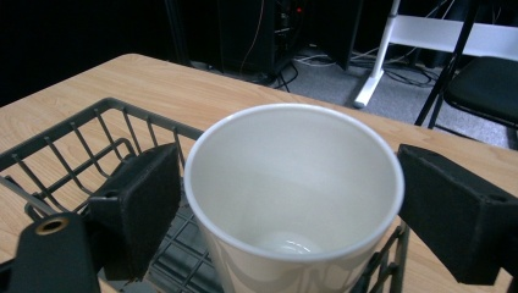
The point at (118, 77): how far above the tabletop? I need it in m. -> 0.000 m
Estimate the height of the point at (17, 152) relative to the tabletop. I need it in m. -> 0.100 m
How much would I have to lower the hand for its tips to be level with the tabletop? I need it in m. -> 0.135 m
